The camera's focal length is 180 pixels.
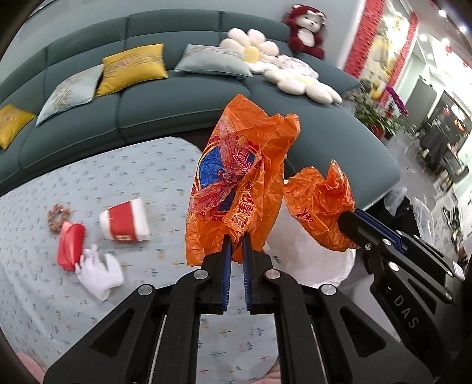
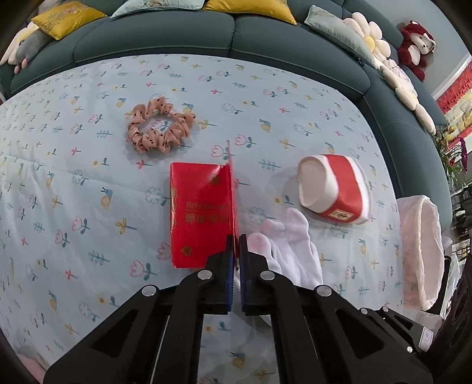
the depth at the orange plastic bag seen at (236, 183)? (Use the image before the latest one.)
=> 14.3 centimeters
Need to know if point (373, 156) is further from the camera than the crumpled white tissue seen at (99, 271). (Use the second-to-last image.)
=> Yes
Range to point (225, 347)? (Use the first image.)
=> 20.4 centimeters
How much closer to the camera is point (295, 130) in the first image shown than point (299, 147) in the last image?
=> 7.1 centimeters
